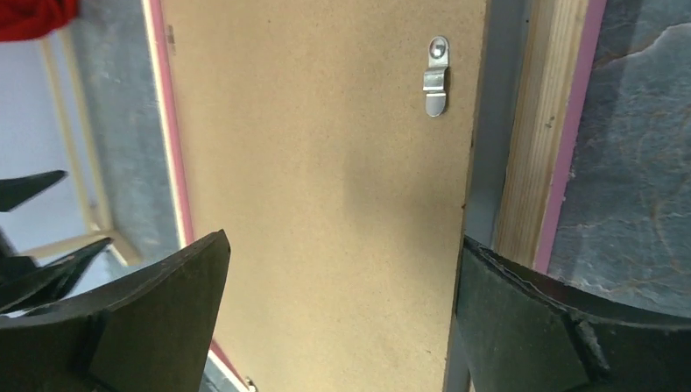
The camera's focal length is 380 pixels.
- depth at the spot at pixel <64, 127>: 0.598 meters
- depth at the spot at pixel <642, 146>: 0.122 meters
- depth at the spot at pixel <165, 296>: 0.094 meters
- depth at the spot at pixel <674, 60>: 0.112 meters
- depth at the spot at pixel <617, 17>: 0.118 meters
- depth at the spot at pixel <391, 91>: 0.156 meters
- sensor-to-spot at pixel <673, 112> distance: 0.115 meters
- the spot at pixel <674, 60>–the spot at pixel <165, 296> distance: 0.157 meters
